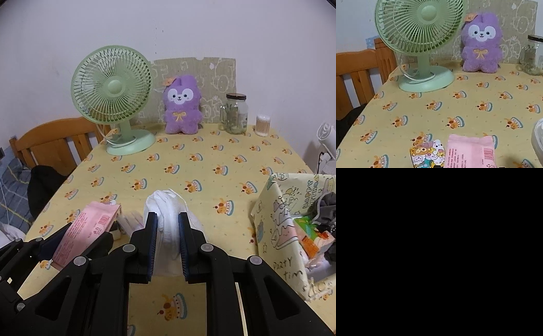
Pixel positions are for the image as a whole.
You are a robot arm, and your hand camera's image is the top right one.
Camera-to-cartoon sticker pack at column 427, row 155 range?
0.224 m.

Camera-to-yellow tablecloth at column 439, row 111 range?
0.366 m.

Camera-to-point column 509, row 62 range?
0.643 m.

Camera-to-point column 399, row 163 range?
0.242 m.

